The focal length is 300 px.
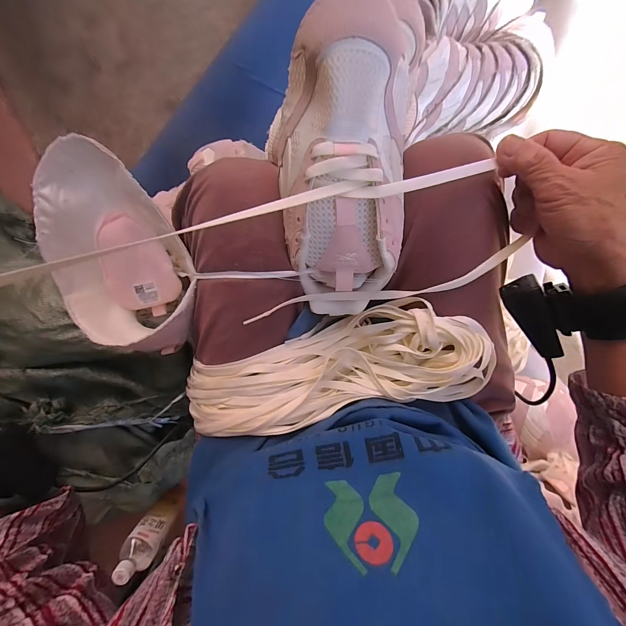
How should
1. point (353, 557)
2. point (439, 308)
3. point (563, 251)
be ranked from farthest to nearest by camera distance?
1. point (439, 308)
2. point (563, 251)
3. point (353, 557)

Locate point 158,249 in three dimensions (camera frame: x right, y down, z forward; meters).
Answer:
(-0.171, -0.070, 0.327)

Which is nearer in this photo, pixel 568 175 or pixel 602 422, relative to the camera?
pixel 568 175

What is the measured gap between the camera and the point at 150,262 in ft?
1.093

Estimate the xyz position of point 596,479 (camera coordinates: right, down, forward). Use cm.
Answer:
(21.9, 12.8, 22.9)

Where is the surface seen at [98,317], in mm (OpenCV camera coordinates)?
(-237, 5, 327)

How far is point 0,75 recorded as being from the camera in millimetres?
664

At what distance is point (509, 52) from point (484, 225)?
0.524 metres

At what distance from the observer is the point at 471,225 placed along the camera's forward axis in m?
0.244

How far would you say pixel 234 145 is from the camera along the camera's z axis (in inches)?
18.23

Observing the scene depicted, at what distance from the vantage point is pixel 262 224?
255 mm

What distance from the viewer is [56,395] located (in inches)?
21.33

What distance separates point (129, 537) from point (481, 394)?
2.249 feet

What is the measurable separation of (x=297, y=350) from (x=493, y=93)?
0.607m

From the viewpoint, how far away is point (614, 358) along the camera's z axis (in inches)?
8.42

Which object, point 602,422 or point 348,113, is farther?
point 602,422

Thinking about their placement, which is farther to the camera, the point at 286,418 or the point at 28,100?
the point at 28,100

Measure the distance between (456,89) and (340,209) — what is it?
1.637 ft

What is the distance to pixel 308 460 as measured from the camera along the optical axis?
247 mm

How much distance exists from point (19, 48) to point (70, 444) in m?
0.871

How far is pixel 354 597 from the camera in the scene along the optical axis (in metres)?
0.170

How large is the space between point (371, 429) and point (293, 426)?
0.075 meters

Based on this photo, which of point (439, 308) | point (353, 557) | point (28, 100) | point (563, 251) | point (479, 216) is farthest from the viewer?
point (28, 100)
